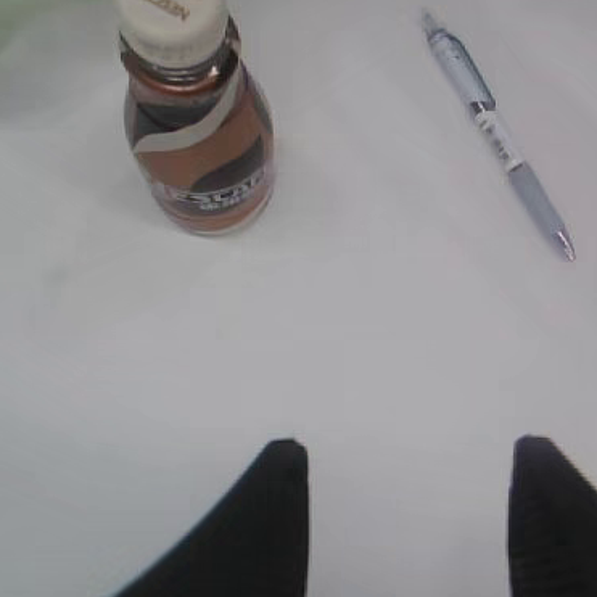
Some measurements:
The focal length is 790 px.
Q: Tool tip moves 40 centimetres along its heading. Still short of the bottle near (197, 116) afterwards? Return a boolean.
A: false
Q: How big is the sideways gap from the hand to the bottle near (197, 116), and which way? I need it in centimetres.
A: For the bottle near (197, 116): 7.3 centimetres left.
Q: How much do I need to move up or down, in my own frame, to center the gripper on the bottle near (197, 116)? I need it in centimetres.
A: Roughly 2.9 centimetres up.
